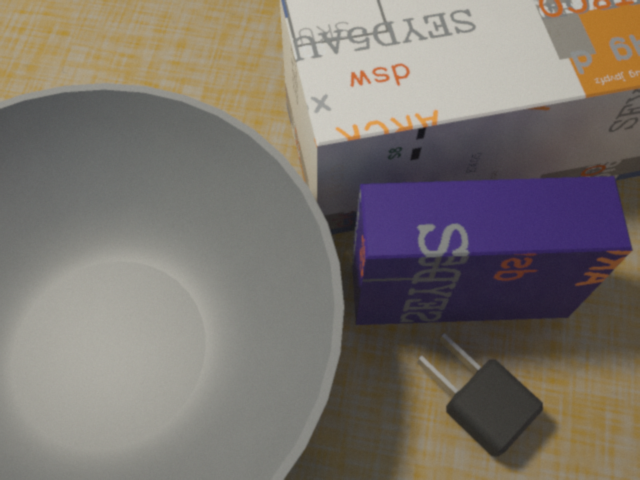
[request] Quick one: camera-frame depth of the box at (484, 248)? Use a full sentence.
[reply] From the viewpoint of this photo, the box at (484, 248) is 22.8 cm away.
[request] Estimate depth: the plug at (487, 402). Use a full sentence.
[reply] The camera is separated from the plug at (487, 402) by 25.8 cm.
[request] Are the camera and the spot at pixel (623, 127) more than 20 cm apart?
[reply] yep
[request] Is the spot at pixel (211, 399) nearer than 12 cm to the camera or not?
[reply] nope
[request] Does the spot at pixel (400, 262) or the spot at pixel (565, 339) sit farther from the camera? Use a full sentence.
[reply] Of the spot at pixel (400, 262) and the spot at pixel (565, 339), the one farther from the camera is the spot at pixel (565, 339).
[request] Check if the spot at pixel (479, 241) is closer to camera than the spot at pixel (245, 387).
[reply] yep
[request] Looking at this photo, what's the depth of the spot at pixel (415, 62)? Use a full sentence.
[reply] In camera coordinates, the spot at pixel (415, 62) has a depth of 25.3 cm.
